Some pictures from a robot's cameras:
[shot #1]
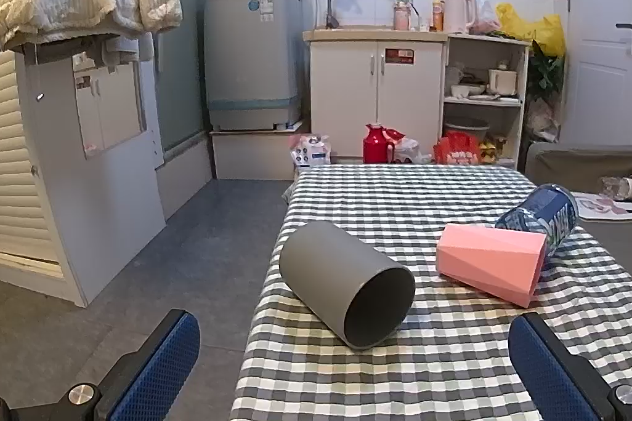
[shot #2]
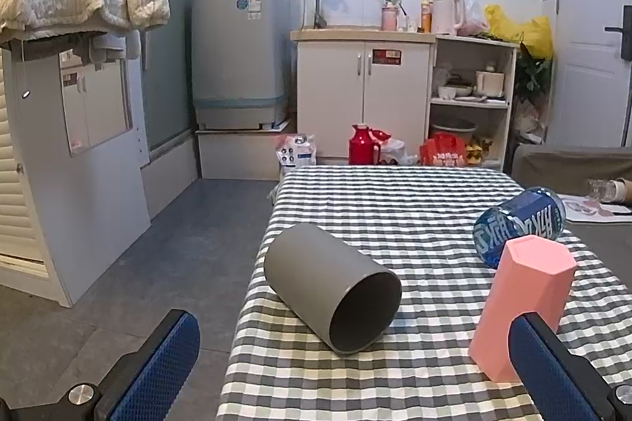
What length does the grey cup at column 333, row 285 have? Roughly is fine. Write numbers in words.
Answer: Twelve centimetres
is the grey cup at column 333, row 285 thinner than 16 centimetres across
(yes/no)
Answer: Yes
